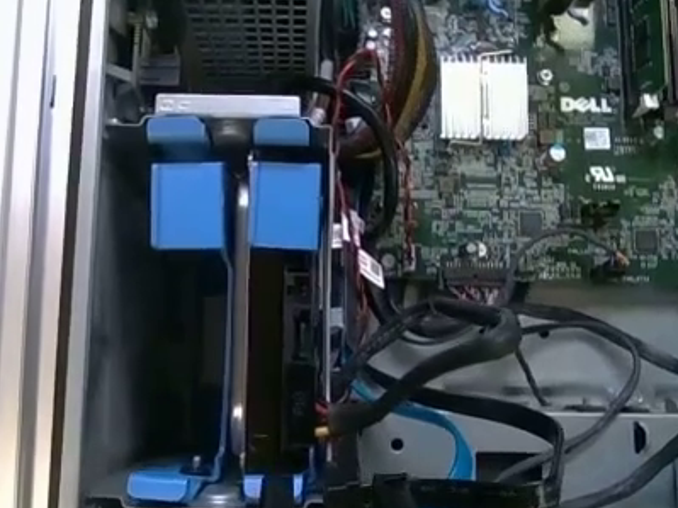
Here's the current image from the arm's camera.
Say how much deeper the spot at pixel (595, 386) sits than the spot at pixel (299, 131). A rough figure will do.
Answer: ~15 cm
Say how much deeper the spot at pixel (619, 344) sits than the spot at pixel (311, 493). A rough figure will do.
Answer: ~16 cm
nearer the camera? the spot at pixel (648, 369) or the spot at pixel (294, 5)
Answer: The spot at pixel (294, 5)
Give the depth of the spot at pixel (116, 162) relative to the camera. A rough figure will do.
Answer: ~21 cm
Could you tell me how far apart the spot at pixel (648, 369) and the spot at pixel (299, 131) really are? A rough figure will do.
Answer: ~24 cm
